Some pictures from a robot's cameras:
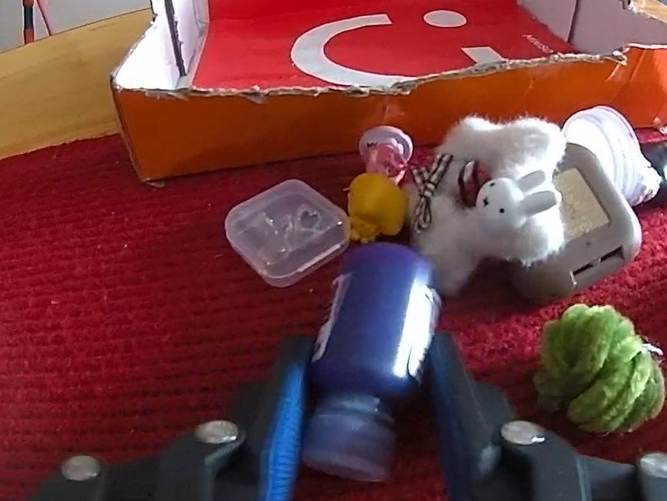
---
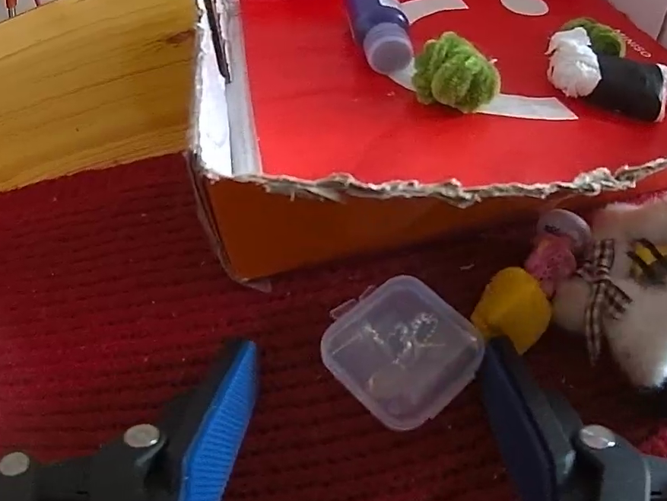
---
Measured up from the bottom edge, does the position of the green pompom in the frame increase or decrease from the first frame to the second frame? increase
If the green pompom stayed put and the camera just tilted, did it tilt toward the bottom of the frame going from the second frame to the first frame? no
